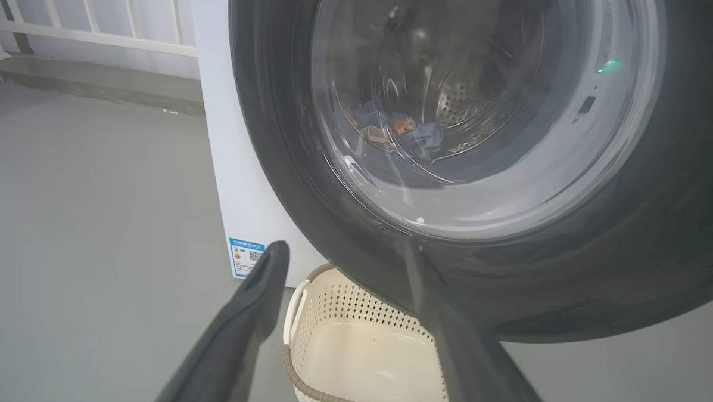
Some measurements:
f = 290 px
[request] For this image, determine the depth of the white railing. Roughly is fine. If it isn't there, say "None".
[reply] It's roughly 95cm from the lens.
